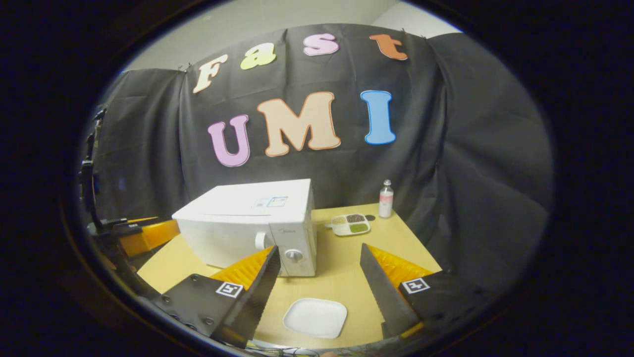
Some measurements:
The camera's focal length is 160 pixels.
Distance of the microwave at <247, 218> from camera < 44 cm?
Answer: Yes.
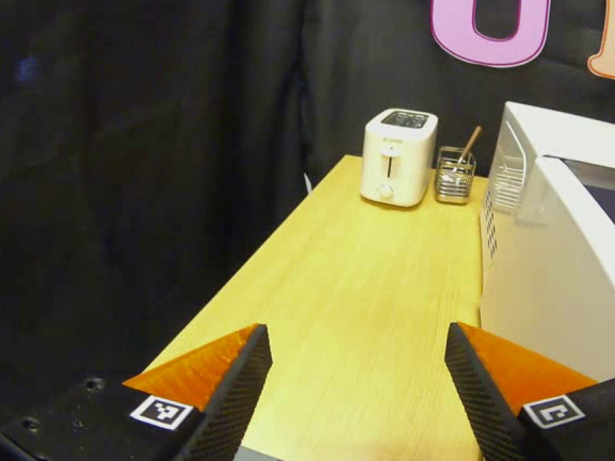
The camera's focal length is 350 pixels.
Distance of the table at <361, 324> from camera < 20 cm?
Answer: No.
